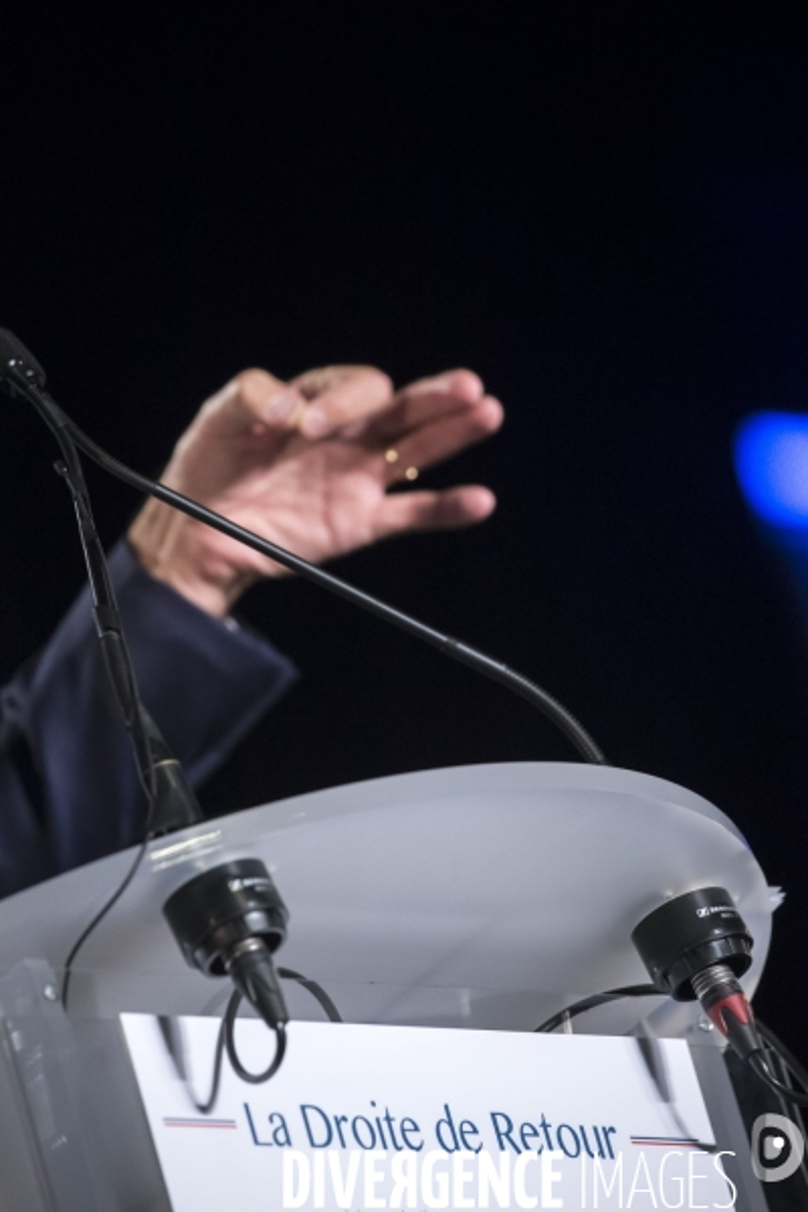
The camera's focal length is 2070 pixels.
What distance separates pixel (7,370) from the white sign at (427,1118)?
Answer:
~61 cm
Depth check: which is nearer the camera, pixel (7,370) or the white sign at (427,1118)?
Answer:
The white sign at (427,1118)
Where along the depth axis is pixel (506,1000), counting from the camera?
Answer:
~131 cm
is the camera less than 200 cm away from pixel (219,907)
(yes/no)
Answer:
Yes
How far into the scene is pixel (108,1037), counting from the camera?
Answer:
~116 cm
